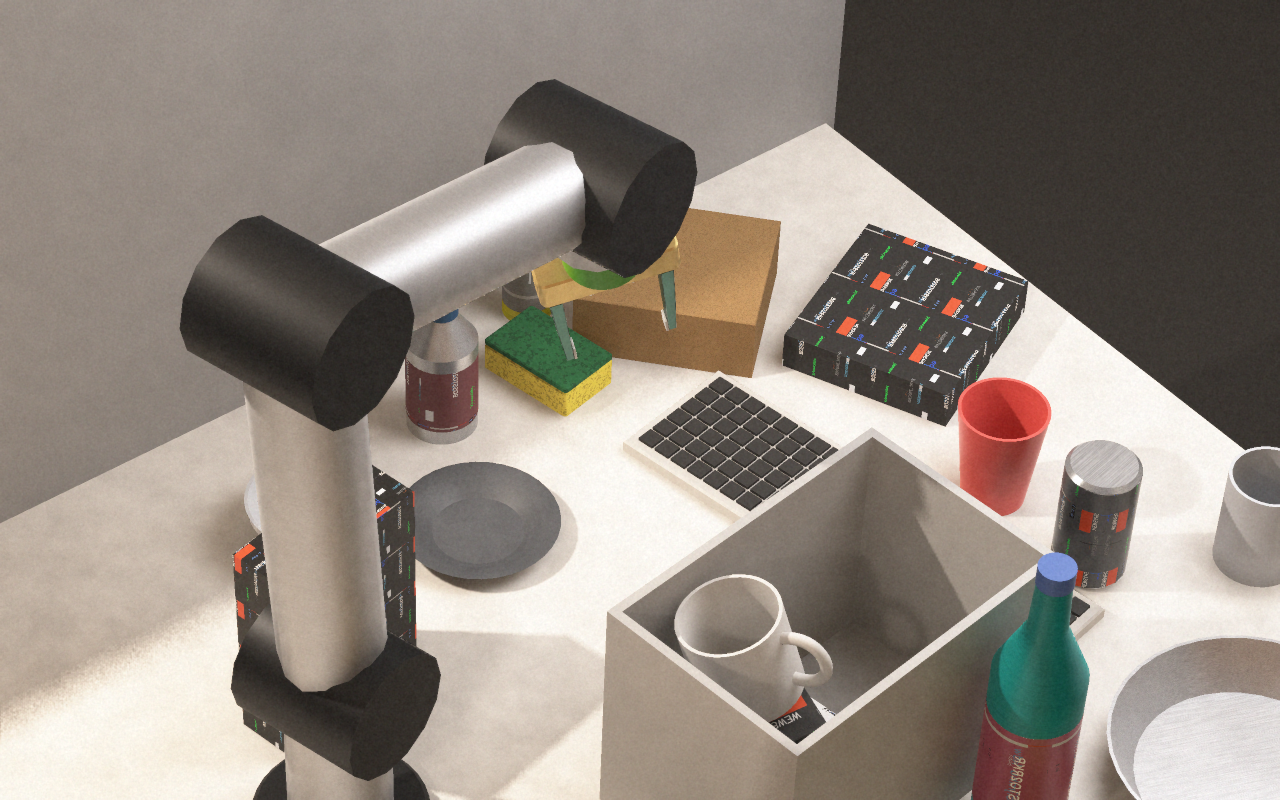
The sponge at pixel (544, 362): more than 2 meters from the lens or not? Answer: yes
Please tell me the depth of the can at pixel (1097, 510) as seen from the camera. (in m) Answer: 2.94
i need the depth for the cup at pixel (1000, 440)
(in m) Answer: 3.00
What distance separates the can at pixel (1097, 510) from the sponge at pixel (544, 362), in m? Answer: 0.53
distance from the point at (308, 293) to the cup at pixel (1000, 440), in m? Answer: 0.86
Please tell me the depth of the box at pixel (905, 324) as seen from the camera. (in m) Answer: 3.20
How far apart are the box at pixel (905, 324) and the point at (1126, 43) in real space, point to point, in m? Answer: 1.57
